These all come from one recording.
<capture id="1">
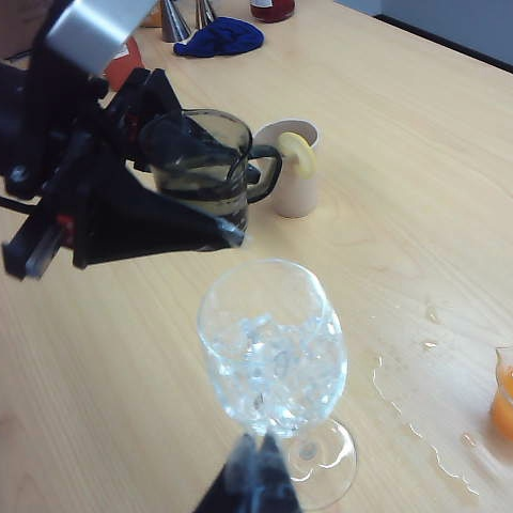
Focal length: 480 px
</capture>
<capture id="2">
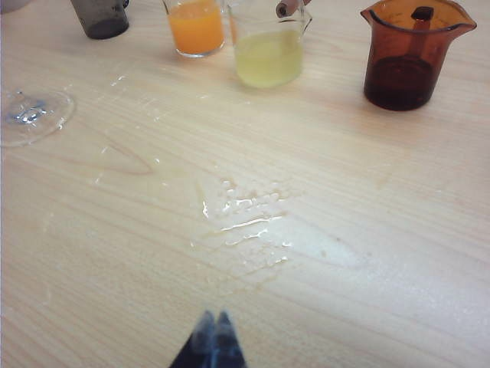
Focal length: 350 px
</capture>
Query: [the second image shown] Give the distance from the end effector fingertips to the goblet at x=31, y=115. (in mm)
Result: 287
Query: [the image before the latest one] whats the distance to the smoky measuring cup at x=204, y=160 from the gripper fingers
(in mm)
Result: 180
